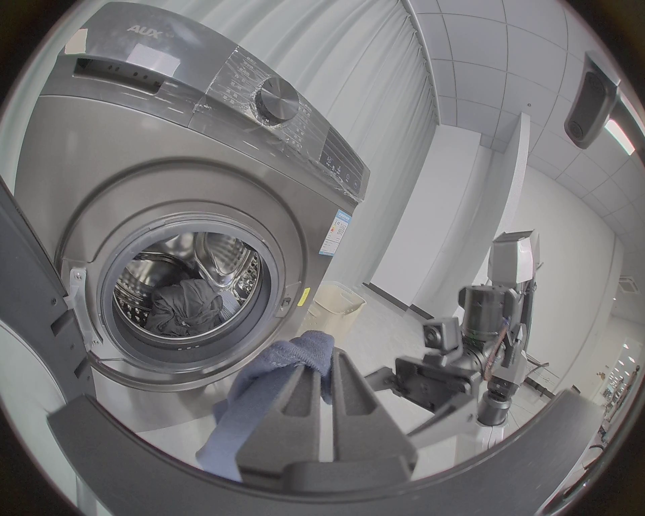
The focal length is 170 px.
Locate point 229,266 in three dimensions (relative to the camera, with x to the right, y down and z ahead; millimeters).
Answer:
(-325, 33, 569)

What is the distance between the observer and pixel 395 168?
1.585 m

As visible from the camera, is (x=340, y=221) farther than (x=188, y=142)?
Yes

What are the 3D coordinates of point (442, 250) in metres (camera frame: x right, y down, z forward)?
(1.682, -0.103, 2.148)

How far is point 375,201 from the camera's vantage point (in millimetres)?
1554

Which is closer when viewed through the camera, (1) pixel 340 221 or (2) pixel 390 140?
(1) pixel 340 221

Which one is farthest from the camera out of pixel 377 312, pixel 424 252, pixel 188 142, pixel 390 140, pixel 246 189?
pixel 424 252

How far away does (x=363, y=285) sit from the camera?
2470mm

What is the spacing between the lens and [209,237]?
46.2 cm

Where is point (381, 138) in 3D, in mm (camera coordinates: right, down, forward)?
(474, -958, 1196)

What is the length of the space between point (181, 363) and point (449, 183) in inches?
118.41

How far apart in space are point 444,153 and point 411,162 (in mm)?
858

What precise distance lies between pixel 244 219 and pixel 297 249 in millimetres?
133

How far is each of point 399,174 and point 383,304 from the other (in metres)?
1.601

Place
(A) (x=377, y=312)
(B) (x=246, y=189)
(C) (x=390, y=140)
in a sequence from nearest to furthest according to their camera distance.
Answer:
(B) (x=246, y=189) → (C) (x=390, y=140) → (A) (x=377, y=312)

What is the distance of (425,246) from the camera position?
85.53 inches

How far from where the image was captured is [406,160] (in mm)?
1703

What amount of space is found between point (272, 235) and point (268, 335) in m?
0.270

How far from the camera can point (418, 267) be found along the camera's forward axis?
221.2 cm

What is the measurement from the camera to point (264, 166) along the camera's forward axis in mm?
215

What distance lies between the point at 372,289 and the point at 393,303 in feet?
1.202

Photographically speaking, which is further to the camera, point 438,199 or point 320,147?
point 438,199

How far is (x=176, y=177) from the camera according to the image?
6.00 inches
